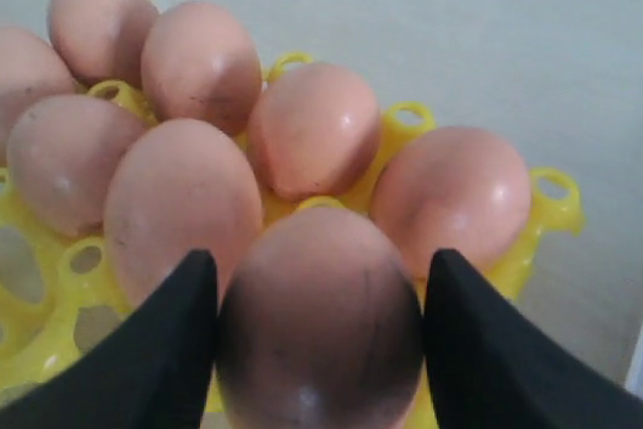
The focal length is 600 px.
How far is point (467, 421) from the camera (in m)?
0.095
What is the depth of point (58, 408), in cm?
6.8
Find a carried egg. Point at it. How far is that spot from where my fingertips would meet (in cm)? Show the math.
Where the fingertips would meet: at (324, 294), depth ≈ 12.0 cm
Carried egg: at (319, 355), depth ≈ 9.6 cm
Forward = object depth - fingertip depth = 9.6 - 12.0 = -2.4 cm
Right of the fingertips ≈ -0.1 cm
Down from the fingertips ≈ 0.3 cm
Total distance = sqrt(forward^2 + right^2 + down^2) = sqrt((-2.4)^2 + (-0.1)^2 + 0.3^2) = 2.4 cm
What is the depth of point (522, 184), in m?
0.163
